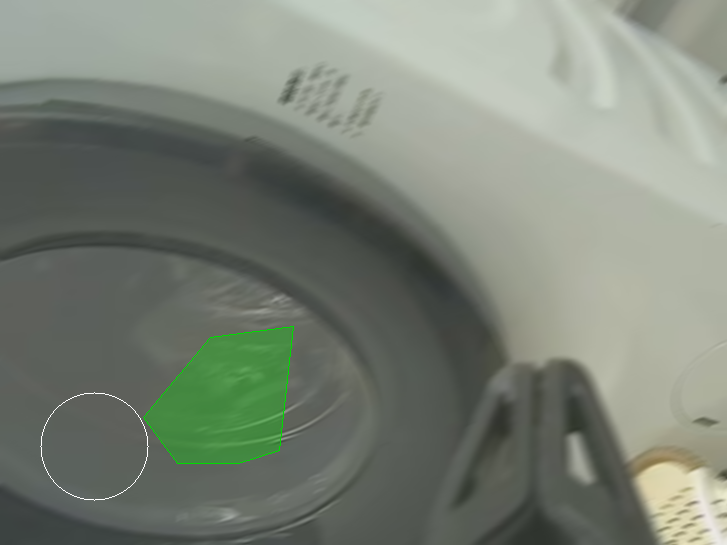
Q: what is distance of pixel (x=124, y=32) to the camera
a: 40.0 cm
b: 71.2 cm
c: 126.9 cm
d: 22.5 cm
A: a
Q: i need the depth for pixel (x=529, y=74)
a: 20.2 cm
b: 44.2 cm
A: b
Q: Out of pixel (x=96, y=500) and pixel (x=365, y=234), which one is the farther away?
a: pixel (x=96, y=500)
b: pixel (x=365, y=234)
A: a
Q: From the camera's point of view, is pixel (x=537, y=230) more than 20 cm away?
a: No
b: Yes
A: b
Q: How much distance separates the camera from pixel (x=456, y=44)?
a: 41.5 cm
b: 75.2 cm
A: a
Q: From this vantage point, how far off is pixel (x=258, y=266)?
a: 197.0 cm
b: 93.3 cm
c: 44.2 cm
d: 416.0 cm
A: c
